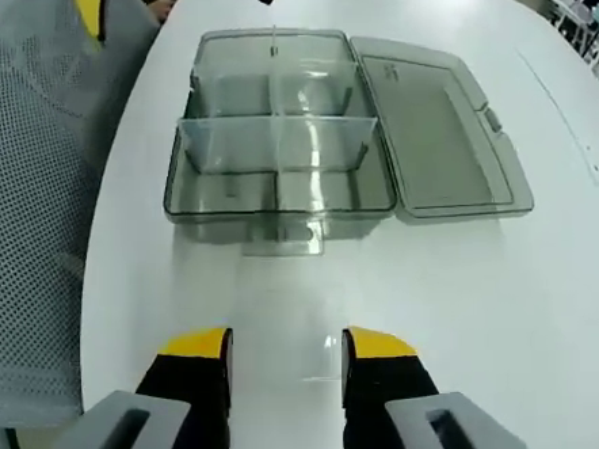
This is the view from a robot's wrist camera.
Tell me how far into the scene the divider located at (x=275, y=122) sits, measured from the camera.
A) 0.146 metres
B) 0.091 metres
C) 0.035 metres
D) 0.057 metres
A)
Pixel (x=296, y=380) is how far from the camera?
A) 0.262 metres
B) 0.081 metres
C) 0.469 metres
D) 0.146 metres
D)
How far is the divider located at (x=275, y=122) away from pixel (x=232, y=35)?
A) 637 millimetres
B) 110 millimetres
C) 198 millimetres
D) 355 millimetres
B)
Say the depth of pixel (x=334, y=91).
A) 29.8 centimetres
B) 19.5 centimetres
B)
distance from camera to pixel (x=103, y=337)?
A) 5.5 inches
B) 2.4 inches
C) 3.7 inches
A)
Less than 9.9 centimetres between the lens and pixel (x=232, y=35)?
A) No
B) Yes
A)
